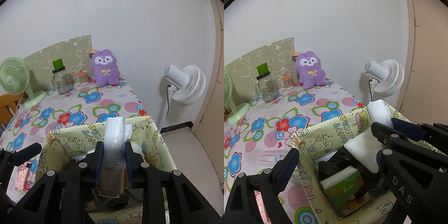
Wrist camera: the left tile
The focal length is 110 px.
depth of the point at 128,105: 15.0 inches
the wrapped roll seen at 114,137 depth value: 4.6 inches
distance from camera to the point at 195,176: 25.0 inches
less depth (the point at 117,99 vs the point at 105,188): the point at 105,188
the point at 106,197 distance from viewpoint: 5.0 inches
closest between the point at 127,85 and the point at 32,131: the point at 32,131
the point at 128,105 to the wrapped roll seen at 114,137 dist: 10.9 inches
